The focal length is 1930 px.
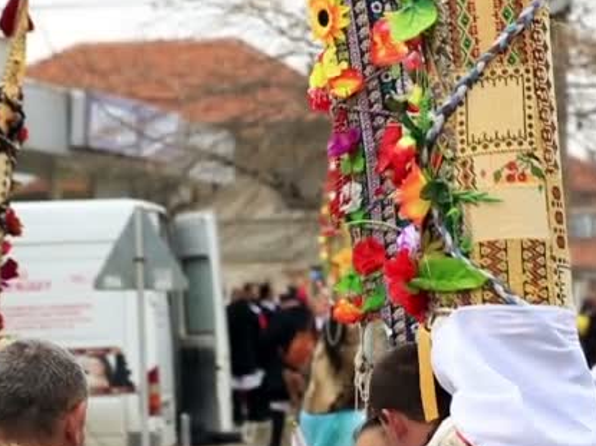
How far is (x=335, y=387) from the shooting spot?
9379mm

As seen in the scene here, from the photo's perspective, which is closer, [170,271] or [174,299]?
[170,271]

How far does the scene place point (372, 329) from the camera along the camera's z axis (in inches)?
228

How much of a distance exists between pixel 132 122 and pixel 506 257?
88.7 ft

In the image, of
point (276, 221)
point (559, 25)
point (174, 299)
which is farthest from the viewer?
point (276, 221)

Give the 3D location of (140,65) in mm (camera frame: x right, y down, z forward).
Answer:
(-2664, -2665, 32718)

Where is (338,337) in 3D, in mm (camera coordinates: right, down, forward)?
(197, 563, 9481)

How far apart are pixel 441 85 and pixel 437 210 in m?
0.36

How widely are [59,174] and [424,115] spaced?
99.8ft

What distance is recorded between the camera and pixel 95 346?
1559 centimetres

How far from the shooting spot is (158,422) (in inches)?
632

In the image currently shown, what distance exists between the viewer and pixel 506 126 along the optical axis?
170 inches

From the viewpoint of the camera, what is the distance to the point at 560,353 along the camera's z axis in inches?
163

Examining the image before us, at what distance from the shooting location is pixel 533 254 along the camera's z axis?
4257 millimetres

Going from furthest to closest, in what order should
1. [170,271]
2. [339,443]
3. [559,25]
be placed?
[170,271], [339,443], [559,25]

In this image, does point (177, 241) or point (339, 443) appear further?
point (177, 241)

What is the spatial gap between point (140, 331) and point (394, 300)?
1024cm

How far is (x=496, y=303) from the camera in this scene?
4.24 meters

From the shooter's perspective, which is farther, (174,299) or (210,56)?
(210,56)

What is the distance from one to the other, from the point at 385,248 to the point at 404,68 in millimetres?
525

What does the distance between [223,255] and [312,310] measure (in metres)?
19.7

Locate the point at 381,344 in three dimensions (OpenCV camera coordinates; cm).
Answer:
(25, 36, 571)

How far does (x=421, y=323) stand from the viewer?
14.7ft
